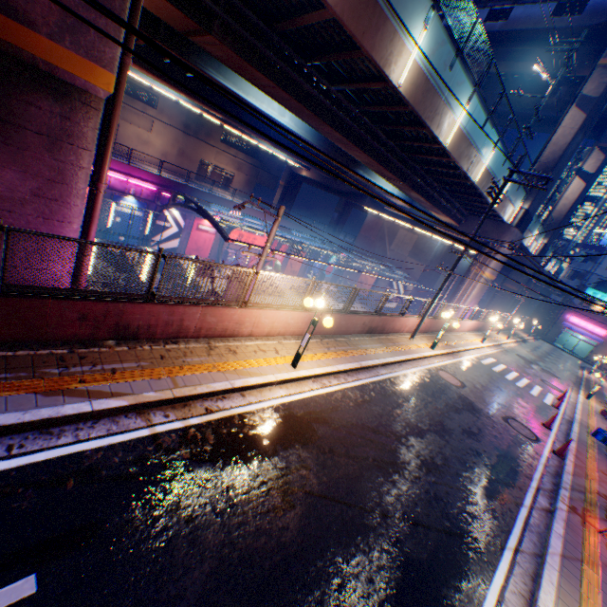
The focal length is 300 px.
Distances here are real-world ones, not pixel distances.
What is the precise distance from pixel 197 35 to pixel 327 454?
13.6 metres

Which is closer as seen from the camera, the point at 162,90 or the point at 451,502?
the point at 451,502

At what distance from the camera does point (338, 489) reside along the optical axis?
5965mm

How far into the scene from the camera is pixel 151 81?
26.6 m

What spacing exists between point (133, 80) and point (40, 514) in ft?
161

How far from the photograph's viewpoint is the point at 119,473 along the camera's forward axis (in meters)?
4.58

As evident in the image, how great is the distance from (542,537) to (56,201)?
43.1 feet

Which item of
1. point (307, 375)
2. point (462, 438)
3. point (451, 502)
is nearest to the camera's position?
point (451, 502)

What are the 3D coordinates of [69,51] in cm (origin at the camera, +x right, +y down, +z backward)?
(-410, -442, -532)

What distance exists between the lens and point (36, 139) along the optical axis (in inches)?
223

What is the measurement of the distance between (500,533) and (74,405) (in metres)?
8.98

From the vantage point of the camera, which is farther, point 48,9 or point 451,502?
point 451,502

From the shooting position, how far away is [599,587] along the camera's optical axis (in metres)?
6.19

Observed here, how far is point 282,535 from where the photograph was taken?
4.75 meters

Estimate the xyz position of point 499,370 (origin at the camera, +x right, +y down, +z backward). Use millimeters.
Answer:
(12684, 4331, -19656)

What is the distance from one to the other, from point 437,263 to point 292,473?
138 ft

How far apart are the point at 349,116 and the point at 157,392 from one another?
580 inches

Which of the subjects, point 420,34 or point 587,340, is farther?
point 587,340

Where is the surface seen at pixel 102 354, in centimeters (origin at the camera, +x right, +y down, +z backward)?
(-419, 106, -634)

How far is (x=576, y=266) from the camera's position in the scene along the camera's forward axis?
157ft

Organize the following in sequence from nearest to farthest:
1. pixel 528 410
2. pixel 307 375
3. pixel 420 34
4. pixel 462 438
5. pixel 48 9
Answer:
pixel 48 9 < pixel 307 375 < pixel 462 438 < pixel 420 34 < pixel 528 410

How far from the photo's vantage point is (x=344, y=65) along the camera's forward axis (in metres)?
11.6

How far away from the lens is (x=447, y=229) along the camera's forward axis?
2870 cm
